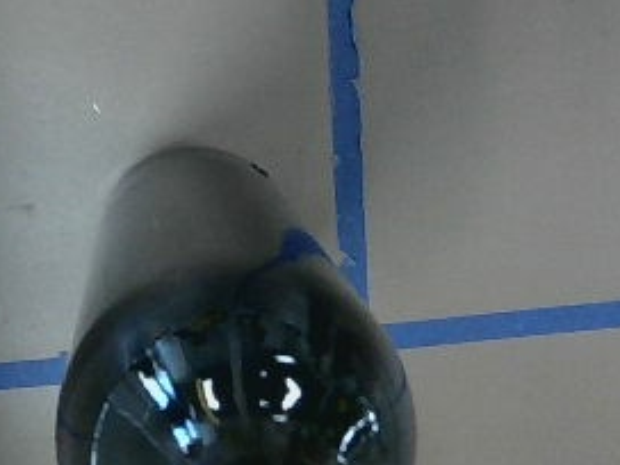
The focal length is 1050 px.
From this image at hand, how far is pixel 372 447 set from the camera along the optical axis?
0.194m

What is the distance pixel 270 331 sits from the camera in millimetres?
193

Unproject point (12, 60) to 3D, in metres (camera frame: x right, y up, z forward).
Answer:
(-0.095, 0.055, 0.329)

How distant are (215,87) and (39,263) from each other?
84 mm

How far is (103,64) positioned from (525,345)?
0.580 ft

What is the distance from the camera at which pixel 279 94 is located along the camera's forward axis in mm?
345

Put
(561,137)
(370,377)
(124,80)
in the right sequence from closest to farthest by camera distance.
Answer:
(370,377), (124,80), (561,137)

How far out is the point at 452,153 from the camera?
1.179 feet

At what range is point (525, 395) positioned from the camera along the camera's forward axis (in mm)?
388

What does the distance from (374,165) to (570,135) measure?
0.067m

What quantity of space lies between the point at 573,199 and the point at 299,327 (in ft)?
0.652

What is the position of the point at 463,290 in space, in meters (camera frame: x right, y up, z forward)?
(0.053, -0.020, 0.374)

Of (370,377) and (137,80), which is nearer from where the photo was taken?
(370,377)

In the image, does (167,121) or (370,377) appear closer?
(370,377)

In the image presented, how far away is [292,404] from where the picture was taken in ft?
0.613

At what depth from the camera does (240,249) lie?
0.219 m

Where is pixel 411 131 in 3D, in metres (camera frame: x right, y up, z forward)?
(0.033, 0.034, 0.355)

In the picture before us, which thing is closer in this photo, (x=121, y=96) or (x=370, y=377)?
(x=370, y=377)

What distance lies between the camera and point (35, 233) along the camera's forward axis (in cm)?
34.5

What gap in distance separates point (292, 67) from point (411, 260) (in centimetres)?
7.9

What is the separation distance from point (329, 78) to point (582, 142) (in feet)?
0.293

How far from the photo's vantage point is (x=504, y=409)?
0.388 meters

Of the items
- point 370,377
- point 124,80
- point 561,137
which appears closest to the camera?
point 370,377
